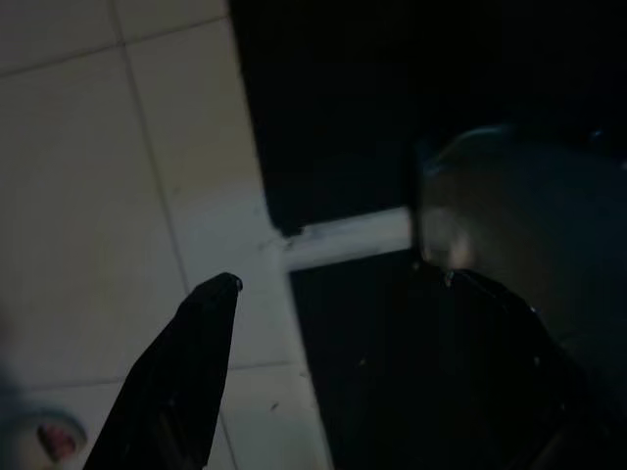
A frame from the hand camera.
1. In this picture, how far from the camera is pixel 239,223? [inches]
I'd say 24.2in.
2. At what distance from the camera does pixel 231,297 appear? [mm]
103mm, roughly.
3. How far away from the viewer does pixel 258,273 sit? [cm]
62.5cm, roughly.
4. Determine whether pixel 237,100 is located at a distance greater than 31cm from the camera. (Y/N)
Y
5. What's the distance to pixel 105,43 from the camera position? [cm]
About 57.2cm from the camera.
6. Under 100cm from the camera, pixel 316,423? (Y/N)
Y
